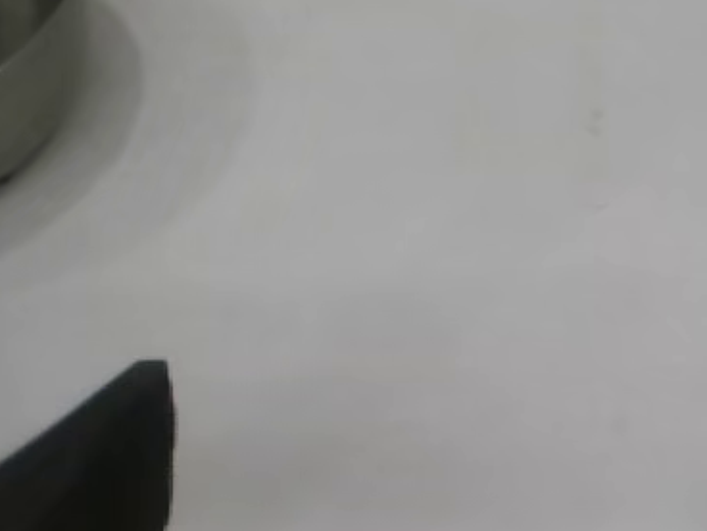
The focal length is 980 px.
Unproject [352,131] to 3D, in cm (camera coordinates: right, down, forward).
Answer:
(-0.1, -6.2, 45.9)

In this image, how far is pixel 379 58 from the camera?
48.9 centimetres

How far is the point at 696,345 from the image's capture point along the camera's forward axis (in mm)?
371

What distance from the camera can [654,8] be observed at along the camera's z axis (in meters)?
0.494

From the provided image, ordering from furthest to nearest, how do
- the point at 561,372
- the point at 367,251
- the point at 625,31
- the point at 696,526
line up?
the point at 625,31 → the point at 367,251 → the point at 561,372 → the point at 696,526

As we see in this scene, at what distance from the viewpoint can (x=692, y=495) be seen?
13.25 inches

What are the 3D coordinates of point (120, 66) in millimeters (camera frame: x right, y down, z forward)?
(-116, -100, 502)

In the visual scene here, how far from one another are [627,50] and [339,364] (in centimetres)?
22.2

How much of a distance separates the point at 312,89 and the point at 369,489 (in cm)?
20.9

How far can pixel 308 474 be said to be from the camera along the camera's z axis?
358 millimetres

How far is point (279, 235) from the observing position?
1.393 ft

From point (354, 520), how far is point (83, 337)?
13.3 cm

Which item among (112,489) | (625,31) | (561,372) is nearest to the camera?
(112,489)

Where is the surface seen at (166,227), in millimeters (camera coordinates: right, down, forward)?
(-79, -17, 434)

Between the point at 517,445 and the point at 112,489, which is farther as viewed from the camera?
the point at 517,445

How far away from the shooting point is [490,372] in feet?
1.225

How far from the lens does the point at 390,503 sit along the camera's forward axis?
1.141 ft

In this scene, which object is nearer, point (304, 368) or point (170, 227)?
point (304, 368)

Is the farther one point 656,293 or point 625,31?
point 625,31

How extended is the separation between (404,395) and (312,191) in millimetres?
111

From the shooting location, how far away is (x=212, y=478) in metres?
0.361

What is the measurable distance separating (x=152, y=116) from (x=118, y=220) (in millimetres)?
64
